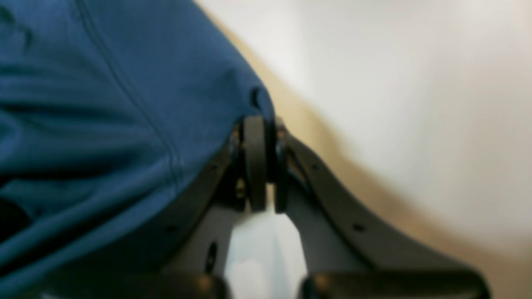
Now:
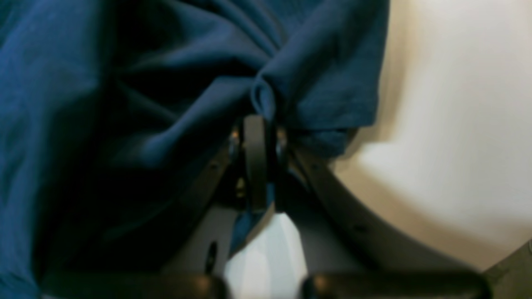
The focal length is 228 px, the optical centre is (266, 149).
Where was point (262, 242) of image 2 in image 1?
out of view
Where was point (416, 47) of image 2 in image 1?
[429, 134]
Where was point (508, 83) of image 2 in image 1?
[520, 171]
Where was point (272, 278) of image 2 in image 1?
out of view
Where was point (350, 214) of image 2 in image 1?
on the gripper
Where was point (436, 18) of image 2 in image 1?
[449, 105]
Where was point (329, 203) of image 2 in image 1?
on the gripper
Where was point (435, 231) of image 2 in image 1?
out of view
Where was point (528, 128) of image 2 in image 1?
out of view
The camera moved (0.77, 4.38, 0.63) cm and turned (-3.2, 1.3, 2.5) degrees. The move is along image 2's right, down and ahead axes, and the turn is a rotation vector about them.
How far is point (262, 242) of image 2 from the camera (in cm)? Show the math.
Same point in image 1: out of view, so can't triangulate
Depth ≈ 13.6 cm
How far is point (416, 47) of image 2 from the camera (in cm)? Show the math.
Same point in image 1: (429, 134)
Lens distortion: small
Without the rotation = (429, 134) rotated by (3.2, -1.3, -2.5) degrees = (421, 115)
Parallax in y = 115 - 47 = 68 px
Pixels from centre = 115 - 149 = -34 px
Depth = (focal length × move down - pixels from centre × move ahead) / parallax = (228 × 4.38 - (-34) × 0.63) / 68 = (998.64 - (-21.42)) / 68 = 1020.06 / 68 = 15.0 cm
